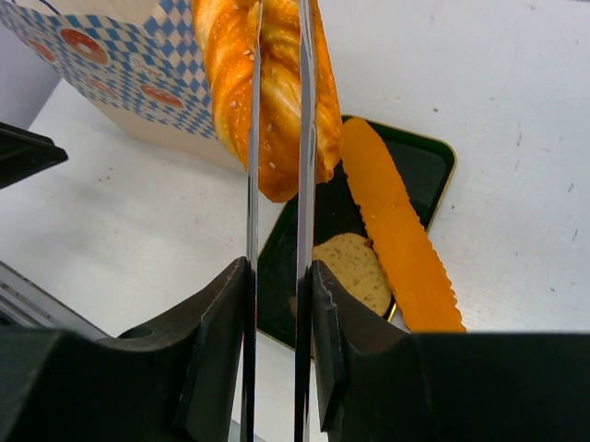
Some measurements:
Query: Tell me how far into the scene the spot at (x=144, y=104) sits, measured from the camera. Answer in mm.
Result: The estimated depth of the spot at (x=144, y=104) from the camera is 432 millimetres.
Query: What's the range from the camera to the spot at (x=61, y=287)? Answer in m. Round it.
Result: From where the picture was taken, the spot at (x=61, y=287) is about 0.57 metres away.
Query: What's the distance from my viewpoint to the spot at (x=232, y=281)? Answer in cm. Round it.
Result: Relative to the camera, the spot at (x=232, y=281) sits at a depth of 11 centimetres.
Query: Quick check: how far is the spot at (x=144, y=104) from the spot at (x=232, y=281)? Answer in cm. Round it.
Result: The straight-line distance between the spot at (x=144, y=104) and the spot at (x=232, y=281) is 39 centimetres.
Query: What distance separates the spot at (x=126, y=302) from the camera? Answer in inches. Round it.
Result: From where the picture was taken, the spot at (x=126, y=302) is about 21 inches away.
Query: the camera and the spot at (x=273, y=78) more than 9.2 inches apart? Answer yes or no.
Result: no
